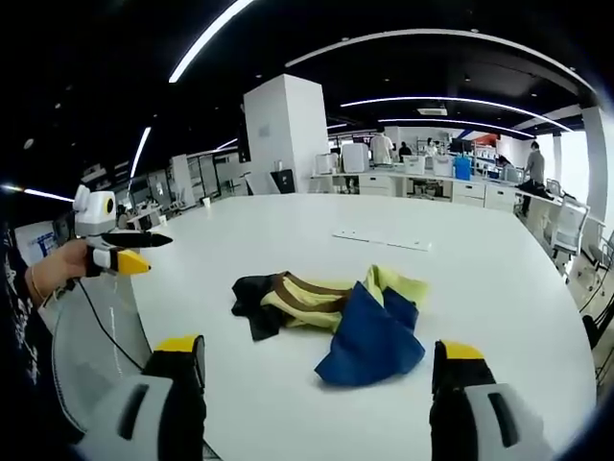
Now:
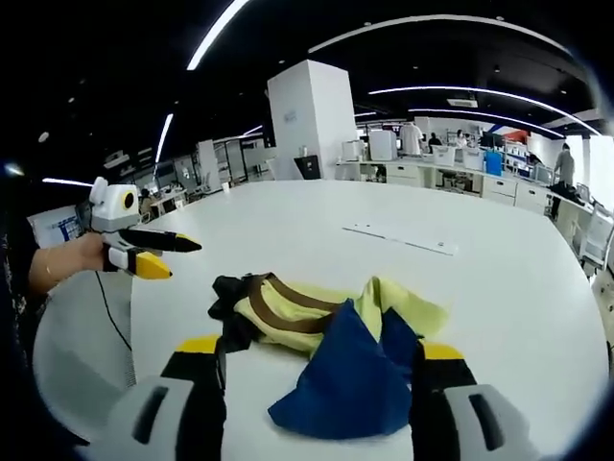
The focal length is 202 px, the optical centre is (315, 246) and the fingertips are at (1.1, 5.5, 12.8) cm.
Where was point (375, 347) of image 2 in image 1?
[384, 312]
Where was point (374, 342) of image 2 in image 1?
[382, 309]
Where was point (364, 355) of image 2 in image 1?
[378, 319]
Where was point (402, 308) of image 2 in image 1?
[395, 286]
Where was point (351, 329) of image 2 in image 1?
[365, 302]
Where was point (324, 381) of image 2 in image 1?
[352, 343]
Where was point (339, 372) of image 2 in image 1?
[361, 333]
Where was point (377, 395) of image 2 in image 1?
[392, 344]
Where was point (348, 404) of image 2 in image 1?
[372, 356]
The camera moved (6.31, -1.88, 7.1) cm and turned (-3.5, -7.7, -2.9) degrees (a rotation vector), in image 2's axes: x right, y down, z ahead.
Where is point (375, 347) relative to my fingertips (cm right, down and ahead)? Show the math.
Same point in image 1: (384, 312)
Lens distortion: too large to triangulate
Depth ≈ 17.3 cm
Right of the camera ≈ 5.8 cm
Down from the camera ≈ 9.8 cm
Offset = (right, down, depth) - fingertips = (5.8, 9.8, 17.3) - (1.1, 5.5, 12.8) = (4.7, 4.3, 4.5) cm
Between the fingers? no
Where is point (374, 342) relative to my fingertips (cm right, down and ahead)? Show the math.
Same point in image 1: (382, 309)
Lens distortion: too large to triangulate
Depth ≈ 17.6 cm
Right of the camera ≈ 5.8 cm
Down from the camera ≈ 9.4 cm
Offset = (right, down, depth) - fingertips = (5.8, 9.4, 17.6) - (1.1, 5.5, 12.8) = (4.7, 3.9, 4.8) cm
Between the fingers? no
